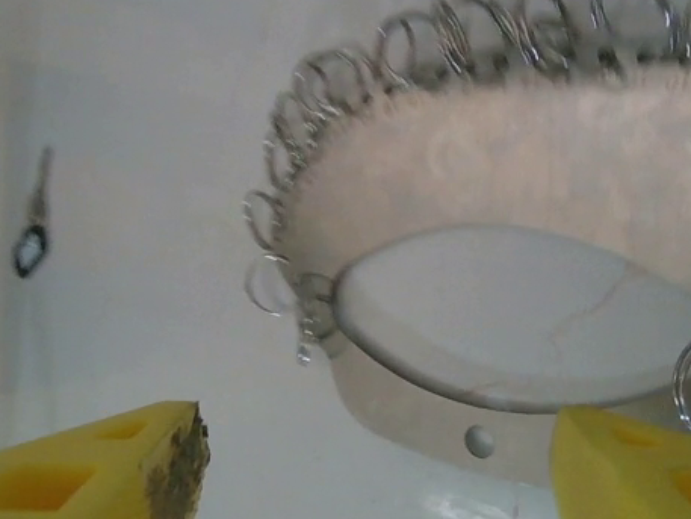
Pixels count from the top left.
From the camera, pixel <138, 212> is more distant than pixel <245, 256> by 54 mm.
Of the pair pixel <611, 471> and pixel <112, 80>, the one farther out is pixel <112, 80>.
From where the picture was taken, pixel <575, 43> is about 150 mm away.
